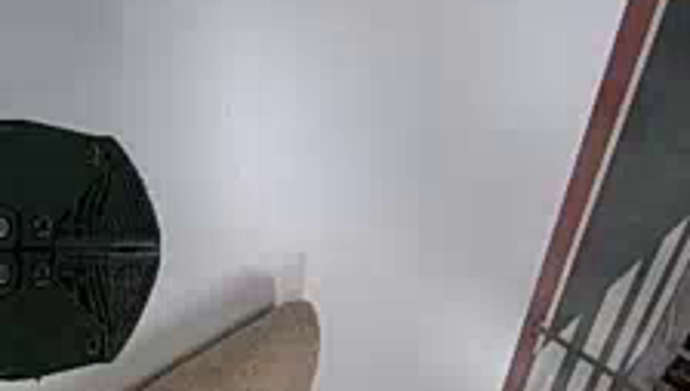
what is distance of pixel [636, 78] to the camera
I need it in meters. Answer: Pixel [636, 78] sits about 2.922 meters away.
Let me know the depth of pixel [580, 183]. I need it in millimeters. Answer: 3043 millimeters, roughly.
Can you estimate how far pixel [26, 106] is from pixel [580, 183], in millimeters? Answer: It's about 3070 millimeters.
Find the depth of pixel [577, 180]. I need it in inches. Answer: Approximately 119.7 inches.
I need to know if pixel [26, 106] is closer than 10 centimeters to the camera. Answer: Nope
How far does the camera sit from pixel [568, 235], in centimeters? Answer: Somewhere near 319.7 centimeters.
